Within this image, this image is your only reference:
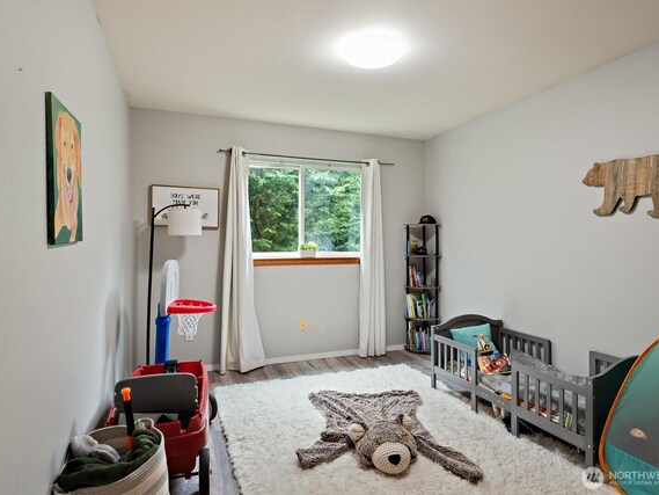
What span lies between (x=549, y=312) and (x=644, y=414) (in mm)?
1259

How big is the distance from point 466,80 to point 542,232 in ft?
4.45

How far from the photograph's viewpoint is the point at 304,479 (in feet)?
6.96

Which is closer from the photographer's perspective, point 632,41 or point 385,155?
point 632,41

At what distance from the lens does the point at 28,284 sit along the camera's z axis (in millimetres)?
1126

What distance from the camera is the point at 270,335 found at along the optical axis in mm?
4144

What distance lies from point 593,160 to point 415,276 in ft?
7.05

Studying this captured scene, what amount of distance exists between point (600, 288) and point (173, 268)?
9.68 ft

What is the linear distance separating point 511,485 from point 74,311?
2.29 metres

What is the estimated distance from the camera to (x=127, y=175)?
342 cm

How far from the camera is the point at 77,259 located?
1693 millimetres

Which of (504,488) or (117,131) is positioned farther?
(117,131)

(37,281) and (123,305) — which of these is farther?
(123,305)

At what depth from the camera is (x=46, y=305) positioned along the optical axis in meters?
1.29

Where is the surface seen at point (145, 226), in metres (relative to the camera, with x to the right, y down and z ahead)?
(-1.75, -0.20, 3.66)

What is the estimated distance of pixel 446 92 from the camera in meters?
3.24

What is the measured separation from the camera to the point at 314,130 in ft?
14.1

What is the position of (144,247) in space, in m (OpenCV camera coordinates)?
(-1.76, 0.00, 3.67)

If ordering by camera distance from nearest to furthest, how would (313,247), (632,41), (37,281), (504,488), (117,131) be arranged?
(37,281)
(504,488)
(632,41)
(117,131)
(313,247)

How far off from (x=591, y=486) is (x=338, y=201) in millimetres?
3282

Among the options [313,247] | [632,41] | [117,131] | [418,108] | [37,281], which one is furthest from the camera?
[313,247]

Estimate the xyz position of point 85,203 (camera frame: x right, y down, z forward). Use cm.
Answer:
(-119, -21, 186)

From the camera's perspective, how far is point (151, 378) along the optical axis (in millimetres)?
1866
